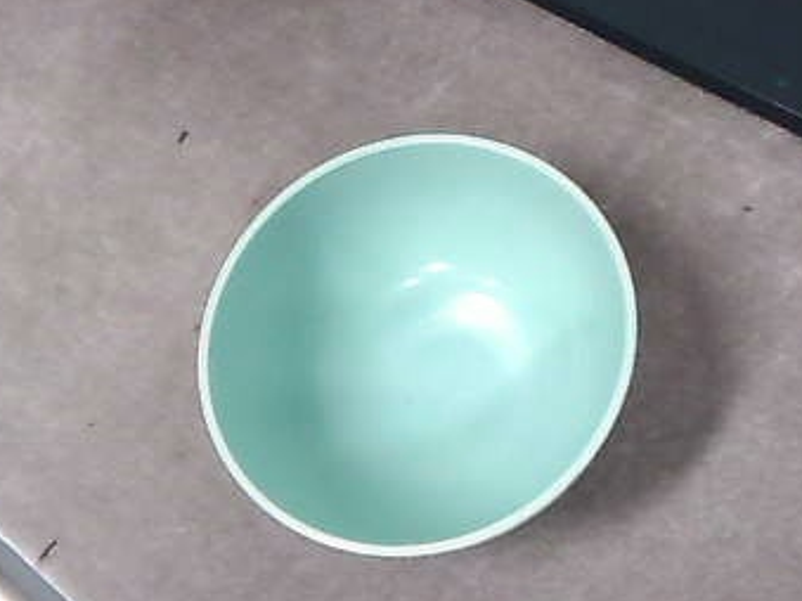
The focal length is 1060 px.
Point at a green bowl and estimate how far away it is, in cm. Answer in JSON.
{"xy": [417, 346], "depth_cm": 34.0}
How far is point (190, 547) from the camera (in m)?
0.348
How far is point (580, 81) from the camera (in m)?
0.352
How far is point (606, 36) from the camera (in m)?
0.352
